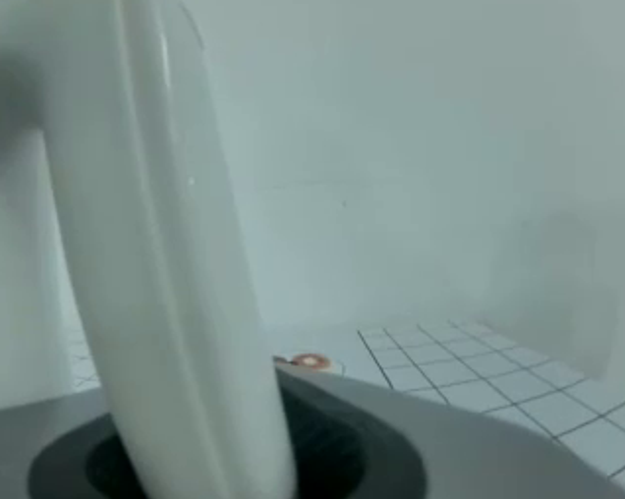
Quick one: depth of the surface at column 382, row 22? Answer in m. 0.575 metres.
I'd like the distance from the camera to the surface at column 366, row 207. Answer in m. 0.585 metres.
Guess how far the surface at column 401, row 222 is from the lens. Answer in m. 0.593 metres.
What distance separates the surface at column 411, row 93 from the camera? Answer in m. 0.586 metres.
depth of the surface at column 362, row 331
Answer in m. 0.577 metres.
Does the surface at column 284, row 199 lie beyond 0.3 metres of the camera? Yes.
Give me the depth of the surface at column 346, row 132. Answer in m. 0.577 metres.
